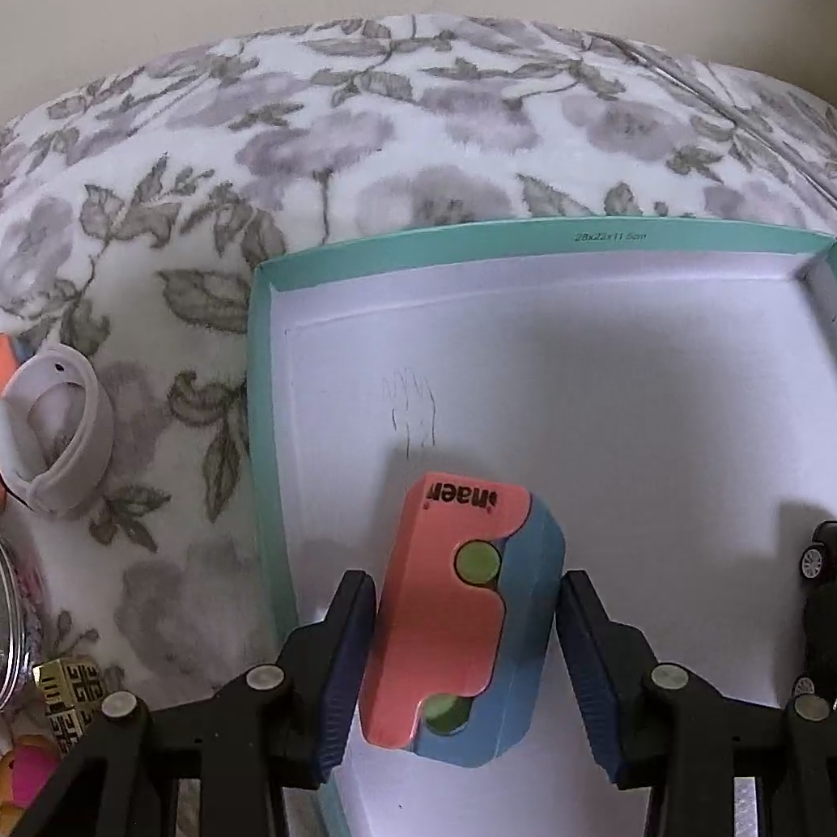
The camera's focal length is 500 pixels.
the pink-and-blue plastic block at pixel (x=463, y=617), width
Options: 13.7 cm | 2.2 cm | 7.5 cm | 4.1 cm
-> 4.1 cm
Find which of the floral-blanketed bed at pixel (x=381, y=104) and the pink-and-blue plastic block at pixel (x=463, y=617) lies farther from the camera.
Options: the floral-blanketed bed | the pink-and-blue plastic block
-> the floral-blanketed bed
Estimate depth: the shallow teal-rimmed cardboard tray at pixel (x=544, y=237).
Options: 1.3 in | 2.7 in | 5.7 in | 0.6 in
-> 5.7 in
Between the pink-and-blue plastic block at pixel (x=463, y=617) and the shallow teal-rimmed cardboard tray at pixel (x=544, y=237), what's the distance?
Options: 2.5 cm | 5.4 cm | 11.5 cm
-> 11.5 cm
